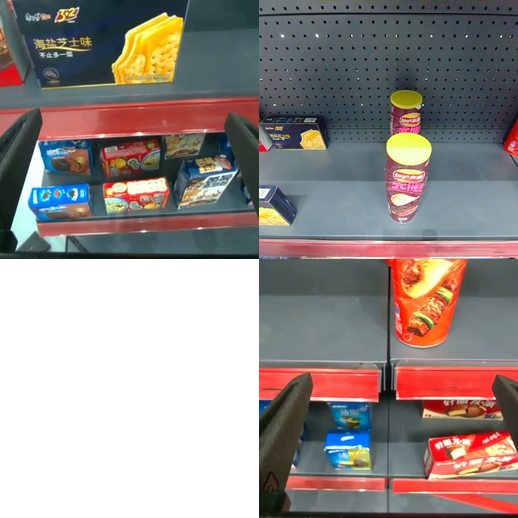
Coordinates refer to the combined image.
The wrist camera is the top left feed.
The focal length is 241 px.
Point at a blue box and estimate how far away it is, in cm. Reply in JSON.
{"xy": [99, 42], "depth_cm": 23.9}
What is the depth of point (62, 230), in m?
0.623
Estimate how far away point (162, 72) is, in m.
0.274
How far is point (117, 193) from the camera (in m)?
0.561
